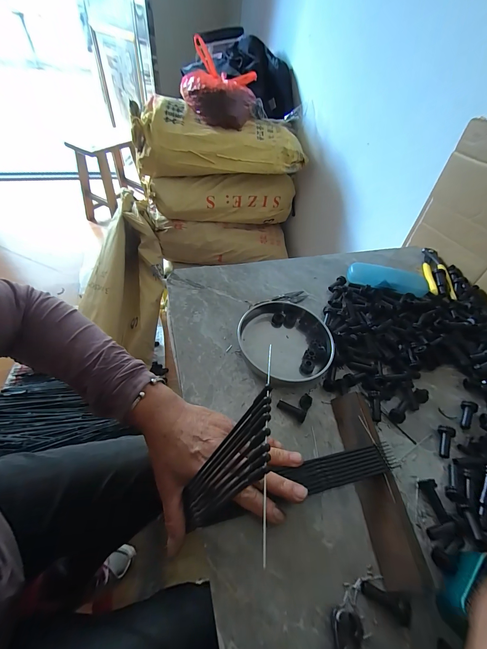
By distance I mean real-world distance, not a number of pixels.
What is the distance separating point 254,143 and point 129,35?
1.621m

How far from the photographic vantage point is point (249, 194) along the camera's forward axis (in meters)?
1.105

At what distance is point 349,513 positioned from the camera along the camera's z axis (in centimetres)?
29.5

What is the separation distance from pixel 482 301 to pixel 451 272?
0.085m

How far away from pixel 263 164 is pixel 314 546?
1100mm

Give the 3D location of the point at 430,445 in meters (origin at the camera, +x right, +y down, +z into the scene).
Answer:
(0.238, 0.153, 0.351)

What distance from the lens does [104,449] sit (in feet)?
1.585

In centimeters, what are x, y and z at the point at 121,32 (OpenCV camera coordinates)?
(-84.1, -200.8, 174.3)

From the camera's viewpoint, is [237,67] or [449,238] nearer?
[449,238]

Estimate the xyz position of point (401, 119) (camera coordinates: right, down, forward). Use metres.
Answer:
(0.788, -1.035, 1.307)

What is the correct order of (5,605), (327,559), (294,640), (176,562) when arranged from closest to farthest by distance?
(294,640), (327,559), (5,605), (176,562)

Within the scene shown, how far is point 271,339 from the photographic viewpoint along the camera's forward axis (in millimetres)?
432

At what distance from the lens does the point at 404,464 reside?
13.07 inches

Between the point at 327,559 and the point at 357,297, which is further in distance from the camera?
the point at 357,297

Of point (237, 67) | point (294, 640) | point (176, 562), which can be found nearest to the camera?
point (294, 640)

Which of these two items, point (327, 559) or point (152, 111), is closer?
point (327, 559)

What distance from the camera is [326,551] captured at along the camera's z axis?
27.3cm

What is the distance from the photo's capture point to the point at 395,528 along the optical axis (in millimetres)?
276

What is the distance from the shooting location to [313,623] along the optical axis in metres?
0.242

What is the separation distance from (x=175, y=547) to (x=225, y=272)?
40.5 cm

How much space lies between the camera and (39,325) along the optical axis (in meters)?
0.297

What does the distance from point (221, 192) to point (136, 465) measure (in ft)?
3.238

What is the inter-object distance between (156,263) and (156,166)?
0.365m
